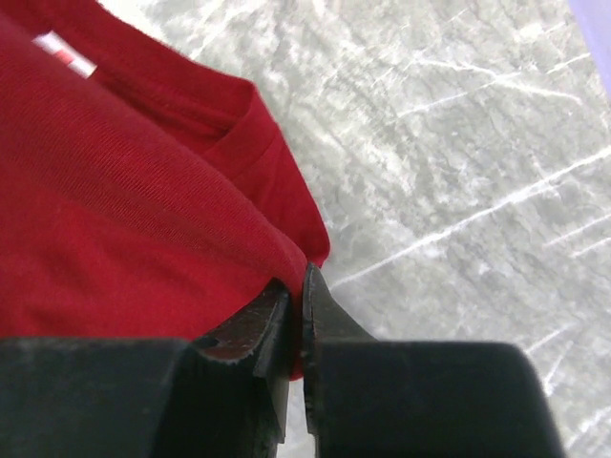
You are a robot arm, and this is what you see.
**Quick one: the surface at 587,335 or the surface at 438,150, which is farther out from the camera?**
The surface at 587,335.

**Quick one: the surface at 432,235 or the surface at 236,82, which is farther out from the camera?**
The surface at 432,235.

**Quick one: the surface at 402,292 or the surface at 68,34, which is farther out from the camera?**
The surface at 402,292.

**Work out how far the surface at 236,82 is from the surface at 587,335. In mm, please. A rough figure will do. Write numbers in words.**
Three hundred one millimetres.

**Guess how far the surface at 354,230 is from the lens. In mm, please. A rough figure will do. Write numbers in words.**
Two hundred twenty-one millimetres.

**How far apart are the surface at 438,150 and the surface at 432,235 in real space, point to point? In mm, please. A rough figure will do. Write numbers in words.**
Fifty-two millimetres.

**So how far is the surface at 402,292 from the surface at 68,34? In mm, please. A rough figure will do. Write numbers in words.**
Two hundred twenty-three millimetres.

